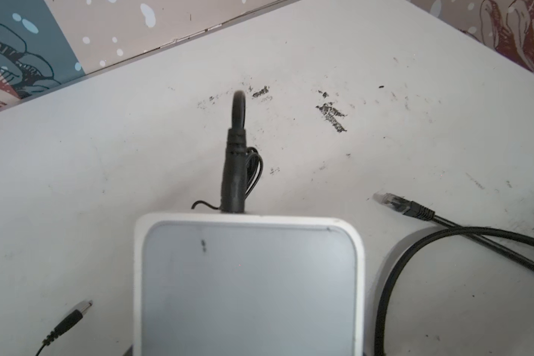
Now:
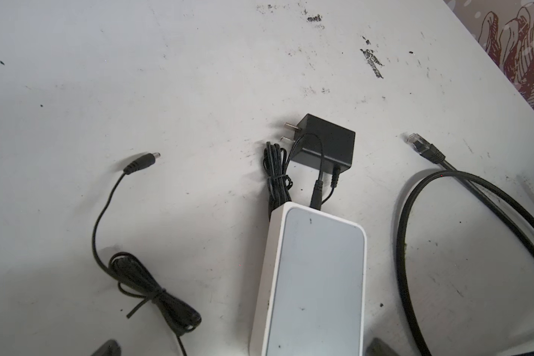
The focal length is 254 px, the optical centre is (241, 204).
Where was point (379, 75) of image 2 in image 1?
[341, 129]
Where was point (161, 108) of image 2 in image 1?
[97, 248]
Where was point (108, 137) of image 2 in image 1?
[45, 296]
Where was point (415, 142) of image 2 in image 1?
[391, 203]
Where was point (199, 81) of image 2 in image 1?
[136, 206]
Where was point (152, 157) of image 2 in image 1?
[78, 314]
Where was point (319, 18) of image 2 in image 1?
[266, 89]
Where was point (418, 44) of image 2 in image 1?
[391, 74]
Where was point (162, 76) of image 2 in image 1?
[100, 214]
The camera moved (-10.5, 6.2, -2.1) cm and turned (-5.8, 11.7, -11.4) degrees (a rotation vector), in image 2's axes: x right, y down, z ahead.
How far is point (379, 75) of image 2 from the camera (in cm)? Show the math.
In image 1: (341, 129)
Lens distortion: small, but non-square pixels can throw off triangulation
Depth ≈ 32.5 cm
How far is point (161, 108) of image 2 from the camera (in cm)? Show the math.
In image 1: (97, 248)
Lens distortion: small, but non-square pixels can throw off triangulation
Depth ≈ 21.7 cm
